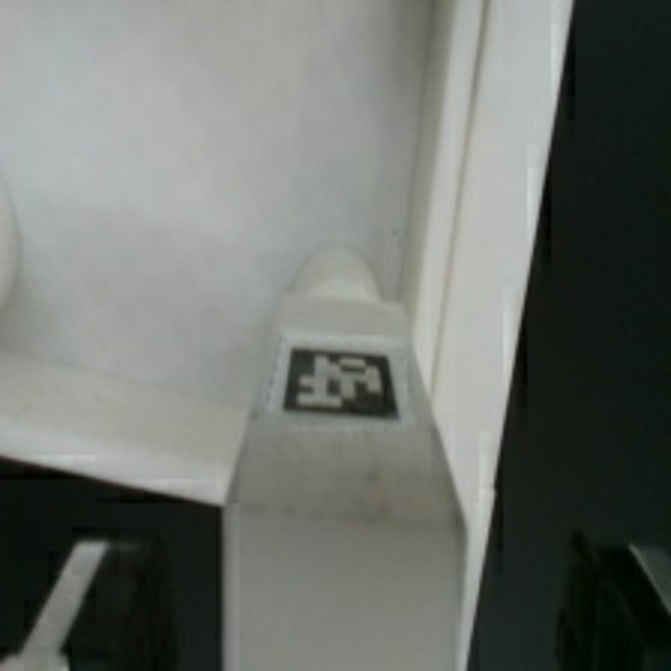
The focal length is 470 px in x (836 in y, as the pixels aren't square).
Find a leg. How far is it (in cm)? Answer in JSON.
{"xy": [336, 450], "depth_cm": 7.1}
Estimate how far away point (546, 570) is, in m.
0.175
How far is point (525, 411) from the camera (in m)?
0.164
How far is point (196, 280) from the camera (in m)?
0.149
